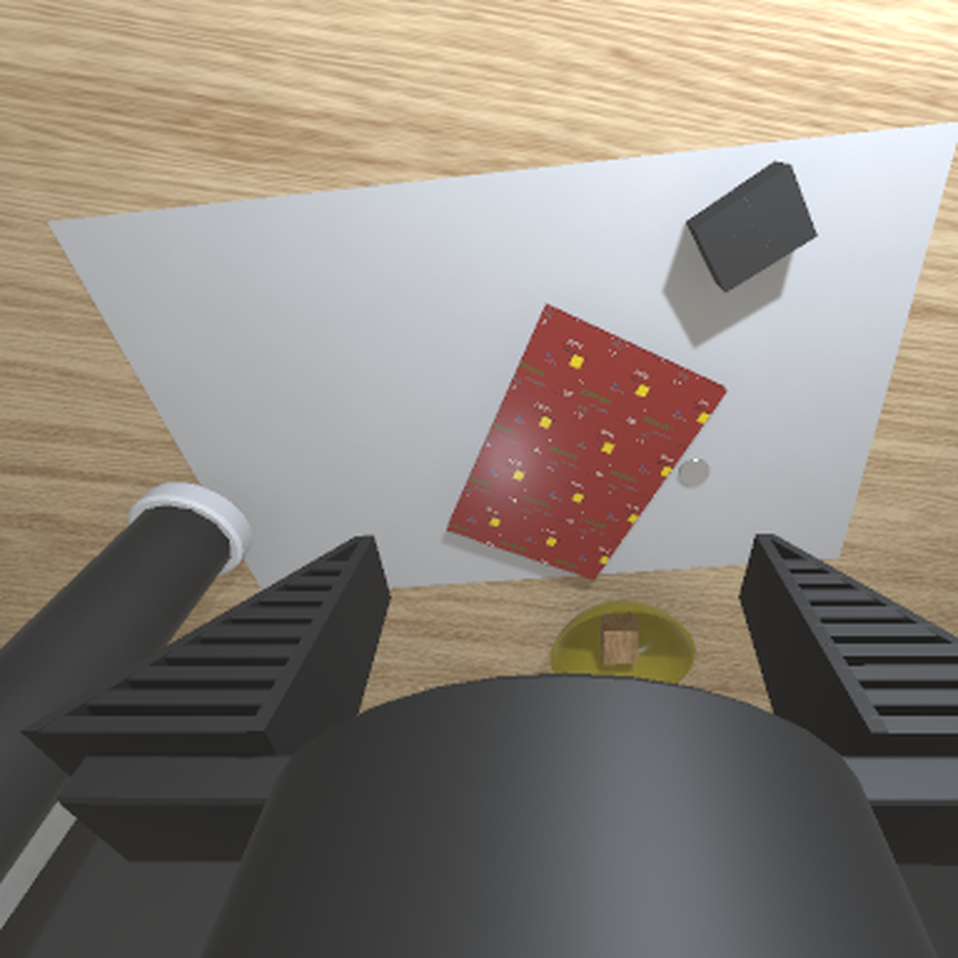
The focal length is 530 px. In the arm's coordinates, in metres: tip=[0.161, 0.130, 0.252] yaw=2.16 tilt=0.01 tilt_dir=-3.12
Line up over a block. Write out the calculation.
Block: at (752, 225)
Going straight down, the gripper lands at: (559, 263)
Offset right in the picture ~ 0.109 m
Offset up in the picture ~ 0.025 m
Picture right, in the arm's axes = (cos(yaw), sin(yaw)) = (cos(2.16), sin(2.16)) = (-0.556, 0.831)
Picture up, in the arm's axes = (-sin(yaw), cos(yaw)) = (-0.831, -0.556)
Move = offset right * picture right + offset up * picture up = 0.109 * (-0.556, 0.831) + 0.025 * (-0.831, -0.556) = (-0.081, 0.077) m
Goal = tip + move = (0.161, 0.130) + (-0.081, 0.077) = (0.080, 0.207) m
Distance to move = sqrt((-0.081)**2 + 0.077**2) = 0.112 m
Lined up already (within 0.02 m)? 0.112 >= 0.02, so no
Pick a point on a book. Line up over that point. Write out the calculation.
Book: at (580, 445)
Going straight down, the gripper lands at: (559, 263)
Offset right in the picture ~ 0.015 m
Offset up in the picture ~ -0.129 m
Picture right, in the arm's axes = (cos(yaw), sin(yaw)) = (cos(2.16), sin(2.16)) = (-0.556, 0.831)
Picture up, in the arm's axes = (-sin(yaw), cos(yaw)) = (-0.831, -0.556)
Move = offset right * picture right + offset up * picture up = 0.015 * (-0.556, 0.831) + (-0.129) * (-0.831, -0.556) = (0.099, 0.084) m
Goal = tip + move = (0.161, 0.130) + (0.099, 0.084) = (0.260, 0.214) m
Distance to move = sqrt(0.099**2 + 0.084**2) = 0.130 m
Lined up already (within 0.02 m)? 0.130 >= 0.02, so no
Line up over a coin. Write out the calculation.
Coin: at (694, 472)
Going straight down, the gripper lands at: (559, 263)
Offset right in the picture ~ 0.107 m
Offset up in the picture ~ -0.160 m
Picture right, in the arm's axes = (cos(yaw), sin(yaw)) = (cos(2.16), sin(2.16)) = (-0.556, 0.831)
Picture up, in the arm's axes = (-sin(yaw), cos(yaw)) = (-0.831, -0.556)
Move = offset right * picture right + offset up * picture up = 0.107 * (-0.556, 0.831) + (-0.160) * (-0.831, -0.556) = (0.073, 0.178) m
Goal = tip + move = (0.161, 0.130) + (0.073, 0.178) = (0.234, 0.308) m
Distance to move = sqrt(0.073**2 + 0.178**2) = 0.192 m
Lined up already (within 0.02 m)? 0.192 >= 0.02, so no
